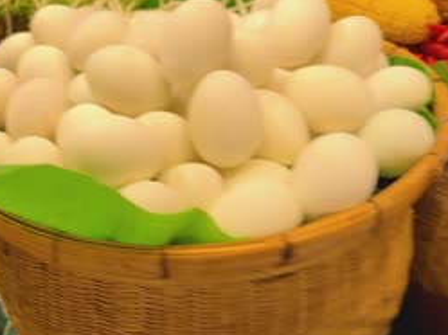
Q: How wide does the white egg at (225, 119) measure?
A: 4.6cm
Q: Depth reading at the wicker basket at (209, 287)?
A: 83.9cm
